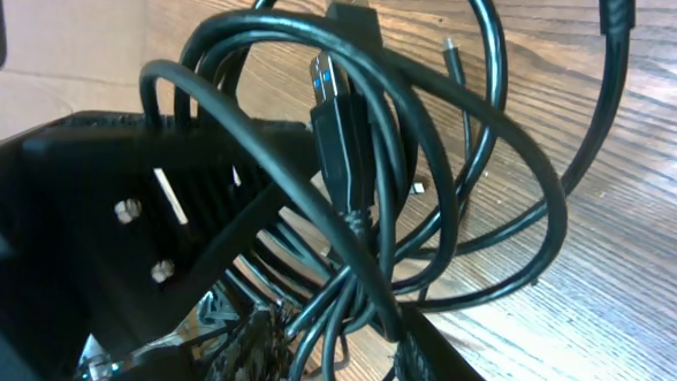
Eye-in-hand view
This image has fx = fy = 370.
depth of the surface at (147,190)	0.101 metres
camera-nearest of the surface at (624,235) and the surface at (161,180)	The surface at (161,180)
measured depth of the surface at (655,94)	0.174 metres
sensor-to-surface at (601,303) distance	0.199 metres
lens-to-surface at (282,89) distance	0.393 metres
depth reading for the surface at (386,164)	0.101 metres
